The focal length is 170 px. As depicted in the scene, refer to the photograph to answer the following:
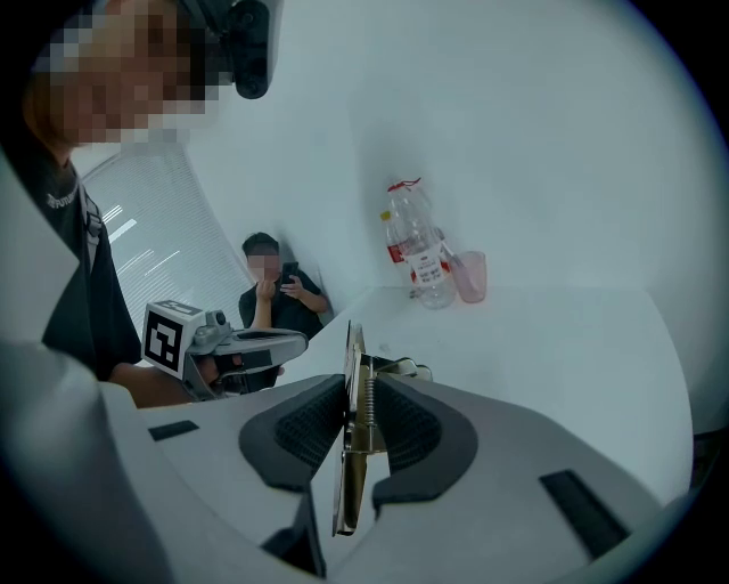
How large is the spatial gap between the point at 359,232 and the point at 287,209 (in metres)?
0.411

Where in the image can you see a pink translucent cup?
(469, 276)

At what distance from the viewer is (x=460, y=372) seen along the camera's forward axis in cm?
23.8

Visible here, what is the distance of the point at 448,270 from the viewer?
1.156ft

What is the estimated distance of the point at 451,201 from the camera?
301mm

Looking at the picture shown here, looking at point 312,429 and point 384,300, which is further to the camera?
point 384,300

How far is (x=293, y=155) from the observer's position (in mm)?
483

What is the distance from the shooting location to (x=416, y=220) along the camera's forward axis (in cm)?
34.8

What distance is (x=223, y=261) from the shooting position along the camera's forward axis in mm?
946

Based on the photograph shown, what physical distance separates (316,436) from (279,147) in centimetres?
79.7

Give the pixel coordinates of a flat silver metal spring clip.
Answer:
(351, 439)

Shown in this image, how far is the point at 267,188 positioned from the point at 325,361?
2.691ft

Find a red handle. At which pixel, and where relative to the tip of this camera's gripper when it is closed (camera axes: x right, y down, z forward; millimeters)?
(399, 185), offset (76, -259, 197)

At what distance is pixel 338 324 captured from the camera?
561mm

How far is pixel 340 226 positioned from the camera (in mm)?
565

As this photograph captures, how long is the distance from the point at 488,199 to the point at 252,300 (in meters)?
1.112

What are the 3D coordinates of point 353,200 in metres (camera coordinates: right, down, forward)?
(-0.029, -0.259, 0.460)

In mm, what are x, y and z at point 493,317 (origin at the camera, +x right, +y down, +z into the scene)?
(251, 52, 285)

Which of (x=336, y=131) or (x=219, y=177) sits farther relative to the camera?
(x=219, y=177)

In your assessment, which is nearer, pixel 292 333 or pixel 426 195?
pixel 292 333
